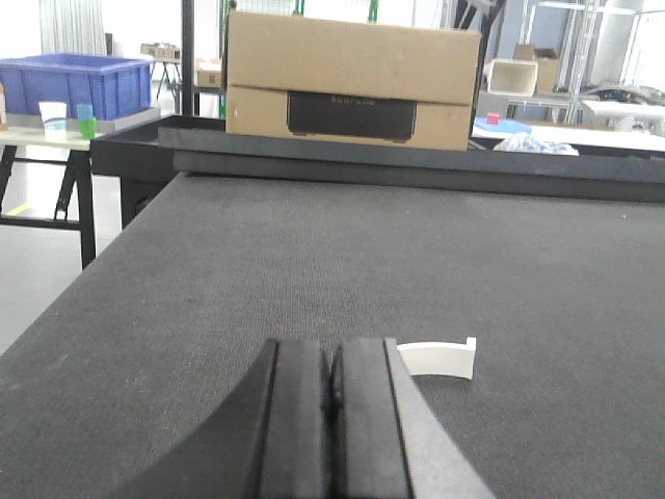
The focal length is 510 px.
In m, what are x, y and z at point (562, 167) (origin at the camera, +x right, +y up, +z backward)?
(0.455, 0.110, -0.968)

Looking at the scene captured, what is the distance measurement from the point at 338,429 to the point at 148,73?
5.893 feet

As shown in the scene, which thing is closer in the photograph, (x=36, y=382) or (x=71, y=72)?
(x=36, y=382)

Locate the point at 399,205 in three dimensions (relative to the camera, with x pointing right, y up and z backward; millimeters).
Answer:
(133, 35, -863)

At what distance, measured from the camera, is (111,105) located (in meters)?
1.47

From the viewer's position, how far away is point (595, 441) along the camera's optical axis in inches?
13.83

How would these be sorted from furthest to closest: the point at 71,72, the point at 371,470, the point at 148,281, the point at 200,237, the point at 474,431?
the point at 71,72 → the point at 200,237 → the point at 148,281 → the point at 474,431 → the point at 371,470

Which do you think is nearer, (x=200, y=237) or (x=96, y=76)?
(x=200, y=237)

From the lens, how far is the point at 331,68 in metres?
0.92

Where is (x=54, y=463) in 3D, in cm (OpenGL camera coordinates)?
(-15.5, -13.9, -30.2)

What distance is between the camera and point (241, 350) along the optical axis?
0.42 metres

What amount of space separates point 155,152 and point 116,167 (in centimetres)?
10.8

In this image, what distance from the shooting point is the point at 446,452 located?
78 mm

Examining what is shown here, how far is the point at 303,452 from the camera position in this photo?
0.08 meters

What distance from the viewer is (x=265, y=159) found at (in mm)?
942

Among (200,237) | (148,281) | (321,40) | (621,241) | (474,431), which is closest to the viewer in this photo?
(474,431)

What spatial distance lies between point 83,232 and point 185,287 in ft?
3.31

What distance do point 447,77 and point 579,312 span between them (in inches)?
21.43

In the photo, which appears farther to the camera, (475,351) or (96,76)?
(96,76)

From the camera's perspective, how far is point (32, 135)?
1342mm

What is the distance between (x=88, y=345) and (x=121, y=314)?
0.05 metres

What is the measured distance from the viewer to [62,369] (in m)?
0.39

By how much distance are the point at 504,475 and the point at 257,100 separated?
2.484ft
